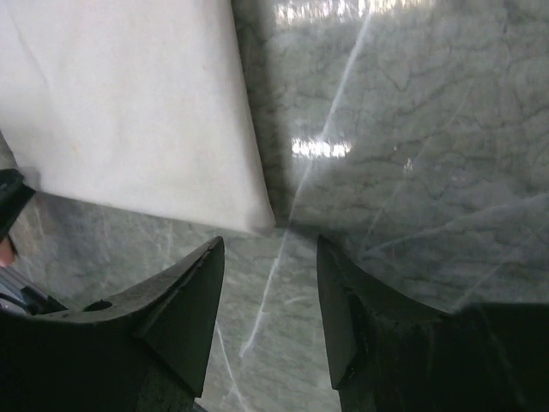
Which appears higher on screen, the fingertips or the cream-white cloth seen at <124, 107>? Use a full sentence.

In the image, the cream-white cloth seen at <124, 107> appears higher than the fingertips.

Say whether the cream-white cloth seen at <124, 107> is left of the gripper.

Yes

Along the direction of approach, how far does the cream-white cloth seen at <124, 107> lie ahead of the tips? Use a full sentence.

Along where the gripper points, the separation between its tips and the cream-white cloth seen at <124, 107> is 2.3 in.

